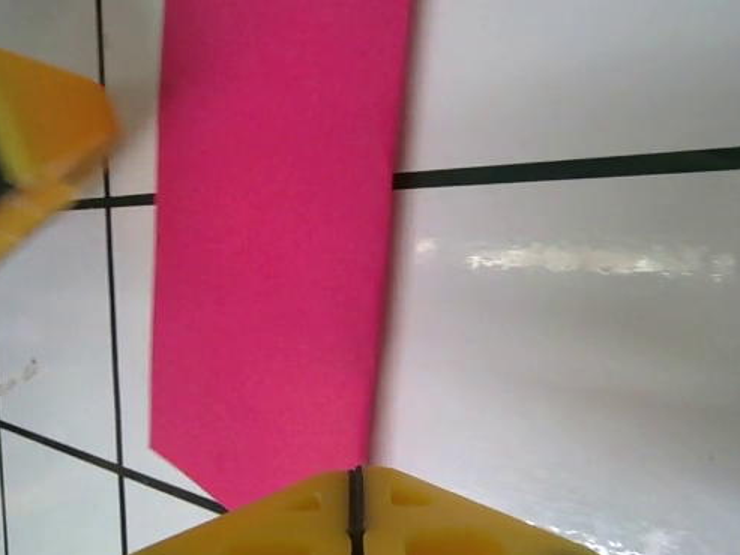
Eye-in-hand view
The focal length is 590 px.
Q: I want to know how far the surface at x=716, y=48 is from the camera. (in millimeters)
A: 107 mm or so.
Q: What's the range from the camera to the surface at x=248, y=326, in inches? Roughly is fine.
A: The surface at x=248, y=326 sits about 7 in away.
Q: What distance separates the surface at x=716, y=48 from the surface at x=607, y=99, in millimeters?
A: Around 19 mm, point to point.
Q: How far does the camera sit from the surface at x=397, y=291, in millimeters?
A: It's 146 mm away.
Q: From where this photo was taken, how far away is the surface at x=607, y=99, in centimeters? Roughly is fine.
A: Close to 12 cm.
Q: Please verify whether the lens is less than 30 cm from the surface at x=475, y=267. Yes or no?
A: Yes.
